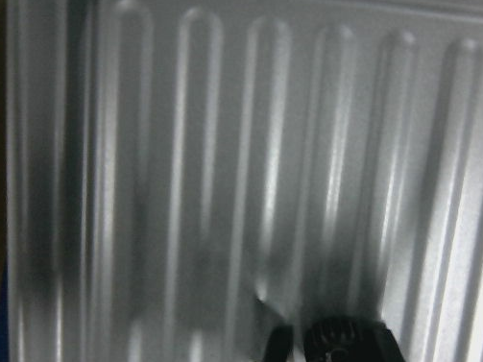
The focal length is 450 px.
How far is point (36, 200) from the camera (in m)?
0.133
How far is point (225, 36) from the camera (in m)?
0.134
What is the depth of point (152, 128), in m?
0.138
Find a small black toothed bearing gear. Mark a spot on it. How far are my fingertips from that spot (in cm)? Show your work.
Where the fingertips would meet: pixel (329, 356), depth ≈ 16.0 cm
Small black toothed bearing gear: pixel (334, 349), depth ≈ 14.3 cm
Forward = object depth − fingertip depth = 14.3 − 16.0 = -1.7 cm
Right of the fingertips ≈ 0.0 cm
Down from the fingertips ≈ -0.9 cm
Straight-line distance = √(forward² + right² + down²) = √((-1.7)² + 0.0² + (-0.9)²) = 1.9 cm
